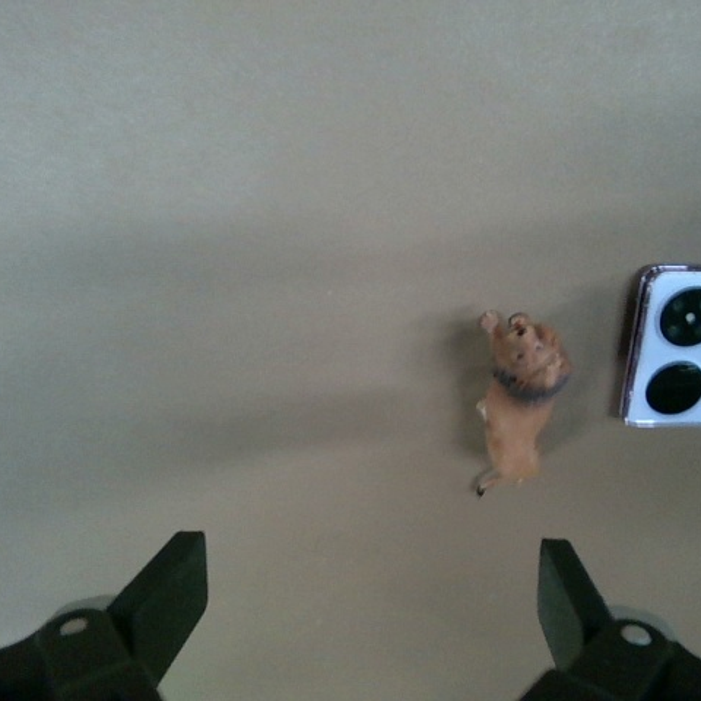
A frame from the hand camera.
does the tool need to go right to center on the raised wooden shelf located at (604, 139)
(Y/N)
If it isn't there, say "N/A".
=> N/A
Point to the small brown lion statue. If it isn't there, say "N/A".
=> (523, 402)
